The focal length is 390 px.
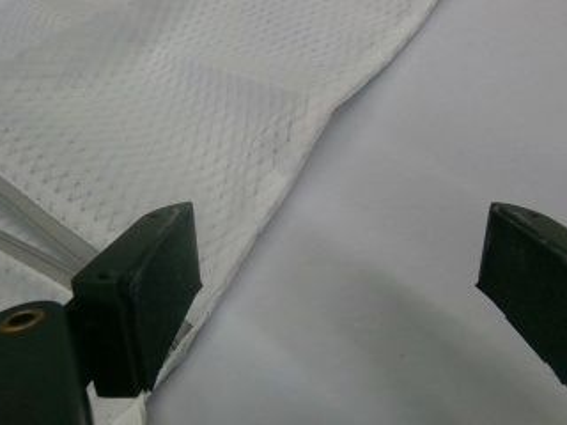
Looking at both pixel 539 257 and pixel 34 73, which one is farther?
pixel 34 73

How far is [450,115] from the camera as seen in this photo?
0.545 feet

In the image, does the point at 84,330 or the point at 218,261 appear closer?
the point at 84,330

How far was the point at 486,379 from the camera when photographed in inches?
4.45

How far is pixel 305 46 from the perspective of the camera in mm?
200

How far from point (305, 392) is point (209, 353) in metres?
0.04

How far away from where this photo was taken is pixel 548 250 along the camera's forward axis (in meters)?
0.07

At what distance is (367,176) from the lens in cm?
15.8

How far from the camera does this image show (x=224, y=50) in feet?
0.69

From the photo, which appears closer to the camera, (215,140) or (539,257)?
(539,257)

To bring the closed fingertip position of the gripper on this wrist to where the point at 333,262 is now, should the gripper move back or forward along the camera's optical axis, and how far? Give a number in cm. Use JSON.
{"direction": "forward", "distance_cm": 3.1}

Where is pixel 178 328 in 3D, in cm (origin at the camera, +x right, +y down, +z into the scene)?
(-2.3, 2.6, 8.9)

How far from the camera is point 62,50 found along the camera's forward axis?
22.1 centimetres

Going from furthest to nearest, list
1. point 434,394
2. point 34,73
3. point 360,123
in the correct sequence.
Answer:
point 34,73, point 360,123, point 434,394

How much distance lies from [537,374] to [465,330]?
0.02 m

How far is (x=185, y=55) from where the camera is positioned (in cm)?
21.1

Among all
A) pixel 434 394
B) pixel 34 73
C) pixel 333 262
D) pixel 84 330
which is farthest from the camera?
pixel 34 73

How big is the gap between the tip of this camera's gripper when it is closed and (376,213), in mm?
42

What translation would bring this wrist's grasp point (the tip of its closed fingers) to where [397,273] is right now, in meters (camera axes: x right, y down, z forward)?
(0.022, 0.016, 0.024)

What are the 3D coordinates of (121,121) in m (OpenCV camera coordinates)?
(-0.077, -0.044, 0.192)

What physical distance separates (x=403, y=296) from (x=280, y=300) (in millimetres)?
43

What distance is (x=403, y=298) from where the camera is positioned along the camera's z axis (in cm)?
13.1

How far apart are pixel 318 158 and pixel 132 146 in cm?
8.7

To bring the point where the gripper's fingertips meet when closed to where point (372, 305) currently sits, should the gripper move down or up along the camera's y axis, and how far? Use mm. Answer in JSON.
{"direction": "down", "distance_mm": 26}

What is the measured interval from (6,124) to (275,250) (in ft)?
0.50

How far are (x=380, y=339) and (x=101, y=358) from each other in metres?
0.09

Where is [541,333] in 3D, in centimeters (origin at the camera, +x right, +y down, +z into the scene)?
(5.2, 2.5, 7.3)
